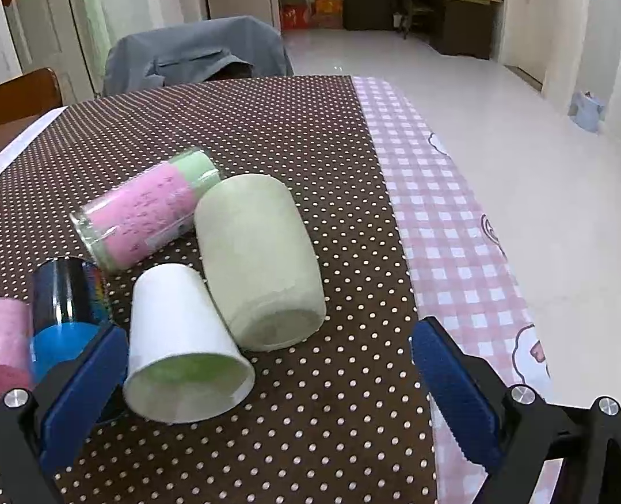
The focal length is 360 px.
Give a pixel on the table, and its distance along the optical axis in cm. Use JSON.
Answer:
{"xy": [267, 489], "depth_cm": 17.0}

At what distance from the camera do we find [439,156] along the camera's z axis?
1.320 feet

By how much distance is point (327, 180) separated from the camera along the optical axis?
0.368 meters

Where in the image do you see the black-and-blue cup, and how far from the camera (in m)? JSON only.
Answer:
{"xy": [69, 322], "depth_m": 0.176}

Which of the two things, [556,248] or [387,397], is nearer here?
[387,397]

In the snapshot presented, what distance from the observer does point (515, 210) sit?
1.454 m

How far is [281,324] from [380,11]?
467.8 cm

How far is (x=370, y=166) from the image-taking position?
1.231ft

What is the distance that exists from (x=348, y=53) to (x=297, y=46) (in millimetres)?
614

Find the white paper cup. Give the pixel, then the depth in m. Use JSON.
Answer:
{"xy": [181, 345], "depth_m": 0.164}

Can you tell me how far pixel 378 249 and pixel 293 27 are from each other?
450.8 cm

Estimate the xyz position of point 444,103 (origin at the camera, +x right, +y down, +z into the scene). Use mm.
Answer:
(965, -1015, 2231)

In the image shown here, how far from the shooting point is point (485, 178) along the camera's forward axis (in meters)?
1.618

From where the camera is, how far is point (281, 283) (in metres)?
0.199

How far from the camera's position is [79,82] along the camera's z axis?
1.816 metres

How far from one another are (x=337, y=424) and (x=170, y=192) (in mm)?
214

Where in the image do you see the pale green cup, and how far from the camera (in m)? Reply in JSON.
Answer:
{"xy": [259, 264], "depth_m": 0.205}

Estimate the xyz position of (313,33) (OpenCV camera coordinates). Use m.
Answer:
(0.106, -2.651, 3.767)

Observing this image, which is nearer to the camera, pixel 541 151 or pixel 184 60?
pixel 184 60

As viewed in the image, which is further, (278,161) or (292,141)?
(292,141)

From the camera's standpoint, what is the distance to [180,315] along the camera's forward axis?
7.27 inches
